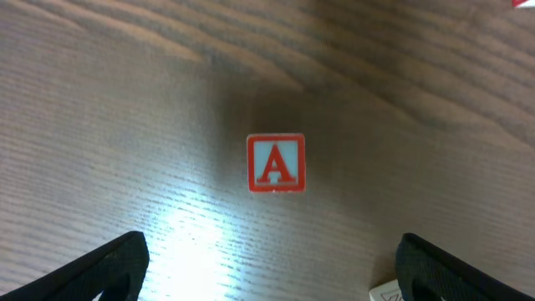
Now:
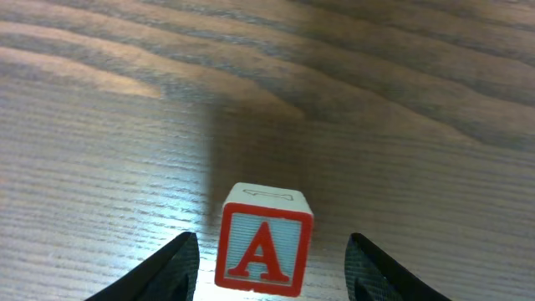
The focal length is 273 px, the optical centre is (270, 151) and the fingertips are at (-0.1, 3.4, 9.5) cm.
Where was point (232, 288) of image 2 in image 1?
[261, 191]
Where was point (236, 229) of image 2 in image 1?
[257, 152]
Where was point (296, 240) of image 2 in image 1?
[294, 154]
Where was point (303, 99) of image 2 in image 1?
[304, 78]
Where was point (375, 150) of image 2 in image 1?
[348, 118]
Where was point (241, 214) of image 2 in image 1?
[259, 141]
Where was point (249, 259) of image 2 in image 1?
[269, 170]
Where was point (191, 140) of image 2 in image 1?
[224, 97]
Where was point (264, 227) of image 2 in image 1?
[275, 148]
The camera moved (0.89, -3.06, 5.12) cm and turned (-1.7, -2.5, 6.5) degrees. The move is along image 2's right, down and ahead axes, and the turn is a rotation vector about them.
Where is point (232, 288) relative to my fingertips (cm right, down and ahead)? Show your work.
In image 1: (261, 191)
Lens distortion: small
Corrected for the turn = (261, 191) rotated by (1.7, 2.5, -6.5) degrees = (277, 183)
Shift in y = 183 - 288 = -105 px
Pixels from centre = 183 - 151 = 32 px
Depth = (focal length × move down - pixels from centre × move ahead) / shift = (273 × (-3.06) - 32 × 5.12) / (-105) = (-835.38 - 163.84) / (-105) = -999.22 / (-105) = 9.5 cm
Right of the camera = (x - centre x) × depth / focal length = (232 - 270) × 9.5 / 273 = -1.3 cm
Down from the camera = (y - centre y) × depth / focal length = (288 - 151) × 9.5 / 273 = 4.8 cm
From the fingertips = (right, down, depth) - fingertips = (-1.3, 4.8, 9.5) - (-0.1, 3.4, 9.5) = (-1.2, 1.4, 0.0) cm
Would closing now pinch that exact spot? maybe
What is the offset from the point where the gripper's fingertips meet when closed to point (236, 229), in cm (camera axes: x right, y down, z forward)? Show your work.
In image 1: (257, 152)
Lens distortion: small
Corrected for the turn = (257, 152) rotated by (1.7, 2.5, -6.5) degrees = (269, 145)
Shift in y = 145 - 229 = -84 px
Pixels from centre = 145 - 151 = -6 px
Depth = (focal length × move down - pixels from centre × move ahead) / shift = (273 × (-3.06) - (-6) × 5.12) / (-84) = (-835.38 - (-30.72)) / (-84) = -804.66 / (-84) = 9.6 cm
Right of the camera = (x - centre x) × depth / focal length = (236 - 270) × 9.6 / 273 = -1.2 cm
Down from the camera = (y - centre y) × depth / focal length = (229 - 151) × 9.6 / 273 = 2.7 cm
From the fingertips = (right, down, depth) - fingertips = (-1.2, 2.7, 9.6) - (-0.1, 3.4, 9.5) = (-1.1, -0.7, 0.1) cm
Would closing now pinch that exact spot? yes
